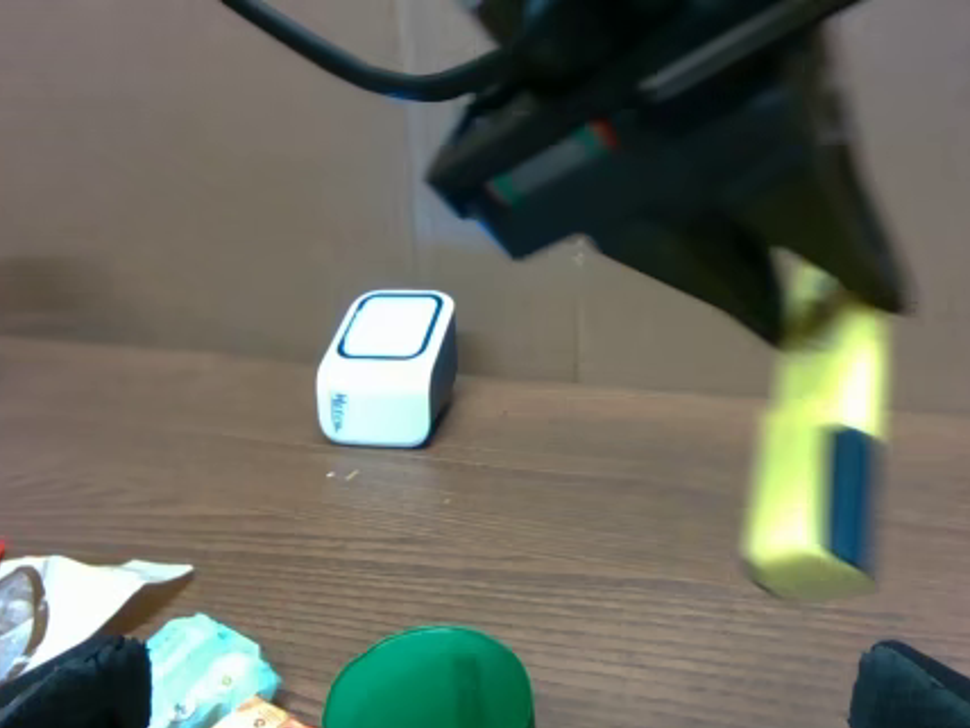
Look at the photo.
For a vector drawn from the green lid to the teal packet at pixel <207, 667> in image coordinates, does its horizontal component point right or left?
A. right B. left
B
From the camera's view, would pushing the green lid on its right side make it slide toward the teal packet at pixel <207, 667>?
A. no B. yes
B
